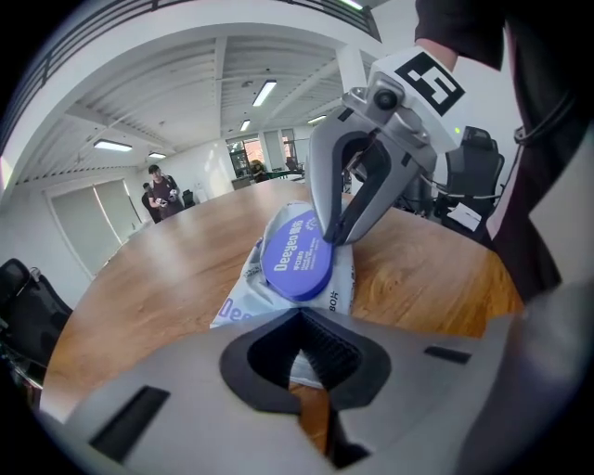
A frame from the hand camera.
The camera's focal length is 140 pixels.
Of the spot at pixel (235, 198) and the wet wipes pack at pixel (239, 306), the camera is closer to the wet wipes pack at pixel (239, 306).
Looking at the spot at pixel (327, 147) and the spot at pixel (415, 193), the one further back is the spot at pixel (415, 193).
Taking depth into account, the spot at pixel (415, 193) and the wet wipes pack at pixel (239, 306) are 200.4 cm apart.
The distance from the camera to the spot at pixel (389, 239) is 17.4 cm.
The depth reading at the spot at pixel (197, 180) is 460.6 cm.
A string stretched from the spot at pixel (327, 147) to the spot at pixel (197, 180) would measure 645.3 cm.
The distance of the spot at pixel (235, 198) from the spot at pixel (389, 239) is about 60.6 cm.
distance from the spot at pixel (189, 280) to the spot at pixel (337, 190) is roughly 22.4 cm
